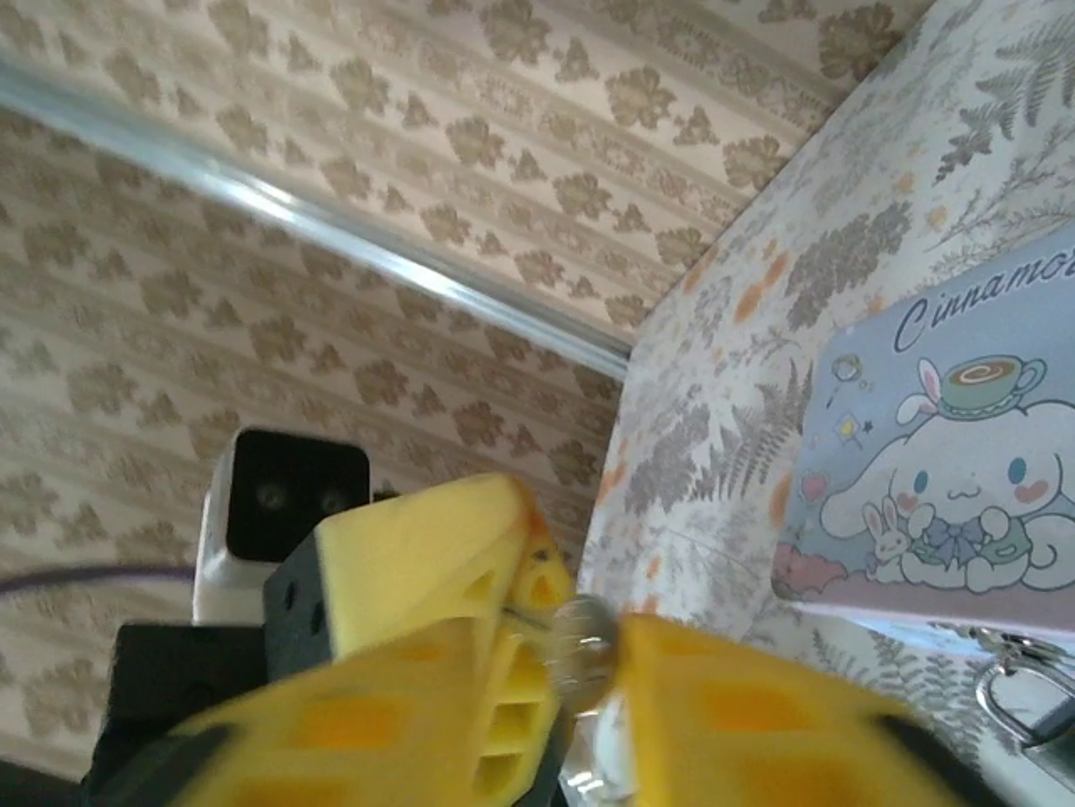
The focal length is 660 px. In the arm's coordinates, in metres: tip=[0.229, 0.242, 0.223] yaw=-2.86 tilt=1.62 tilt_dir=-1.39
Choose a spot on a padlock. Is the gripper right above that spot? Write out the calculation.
Padlock: at (1018, 703)
Spot straight below the gripper: (575, 662)
Error right in the image ≈ -0.033 m (measured in the arm's xy plane; from this camera angle, the point appears right of the landing spot)
Error up in the image ≈ 0.112 m (measured in the arm's xy plane; from this camera angle, the point appears below the landing spot)
Image right, in the arm's axes = (cos(yaw), sin(yaw)) = (cos(-2.86), sin(-2.86)) = (-0.961, -0.278)
Image up, in the arm's axes = (-sin(yaw), cos(yaw)) = (0.278, -0.961)
Move = error right * image right + error up * image up = -0.033 * (-0.961, -0.278) + 0.112 * (0.278, -0.961) = (0.063, -0.098) m
Target = tip + move = (0.229, 0.242) + (0.063, -0.098) = (0.292, 0.144) m
Distance to move = sqrt(0.063^2 + (-0.098)^2) = 0.117 m
Lined up (within 0.02 m)? 0.117 >= 0.02, so no
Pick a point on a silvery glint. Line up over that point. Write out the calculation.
Silvery glint: at (585, 648)
Spot straight below the gripper: (575, 662)
Error right in the image ≈ 0.001 m
Error up in the image ≈ 0.003 m
Image right, in the arm's axes = (cos(yaw), sin(yaw)) = (cos(-2.86), sin(-2.86)) = (-0.961, -0.278)
Image up, in the arm's axes = (-sin(yaw), cos(yaw)) = (0.278, -0.961)
Move = error right * image right + error up * image up = 0.001 * (-0.961, -0.278) + 0.003 * (0.278, -0.961) = (0.000, -0.003) m
Target = tip + move = (0.229, 0.242) + (0.000, -0.003) = (0.229, 0.239) m
Distance to move = sqrt(0.000^2 + (-0.003)^2) = 0.003 m
Lined up already (within 0.02 m)? 0.003 < 0.02, so yes
